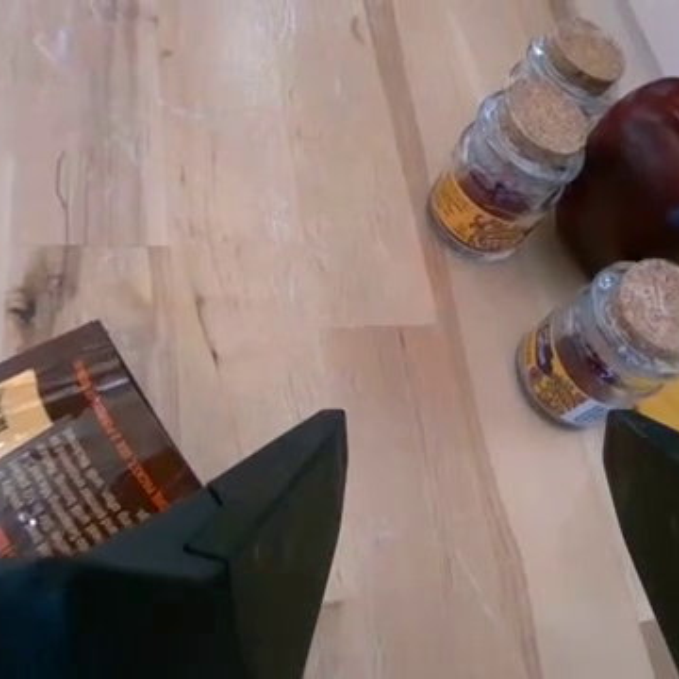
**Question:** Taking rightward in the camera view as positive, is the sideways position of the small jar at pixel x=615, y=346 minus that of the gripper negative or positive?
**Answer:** positive

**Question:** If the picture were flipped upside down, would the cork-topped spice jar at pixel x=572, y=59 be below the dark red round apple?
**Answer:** yes

